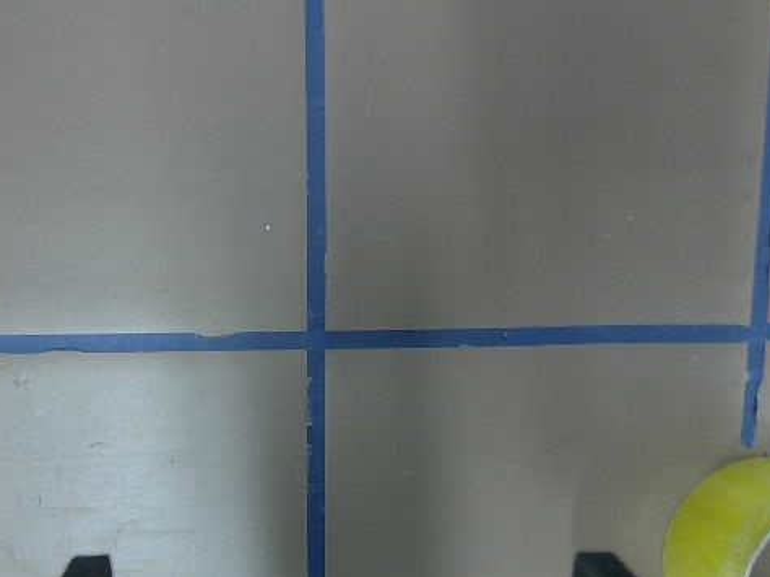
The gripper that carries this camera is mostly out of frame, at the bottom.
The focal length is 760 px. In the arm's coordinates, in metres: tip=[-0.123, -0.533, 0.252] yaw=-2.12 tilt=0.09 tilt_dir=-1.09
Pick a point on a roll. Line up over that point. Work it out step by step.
Roll: at (736, 555)
Going straight down, the gripper lands at: (296, 401)
Error right in the image ≈ 0.217 m
Error up in the image ≈ -0.077 m
Image right, in the arm's axes = (cos(yaw), sin(yaw)) = (cos(-2.12), sin(-2.12)) = (-0.522, -0.853)
Image up, in the arm's axes = (-sin(yaw), cos(yaw)) = (0.853, -0.522)
Move = error right × image right + error up × image up = 0.217 × (-0.522, -0.853) + (-0.077) × (0.853, -0.522) = (-0.179, -0.145) m
New position = tip + move = (-0.123, -0.533) + (-0.179, -0.145) = (-0.302, -0.678) m
Length of the move = √((-0.179)² + (-0.145)²) = 0.230 m
Lined up to begin with (within 0.02 m)? 0.230 ≥ 0.02, so no
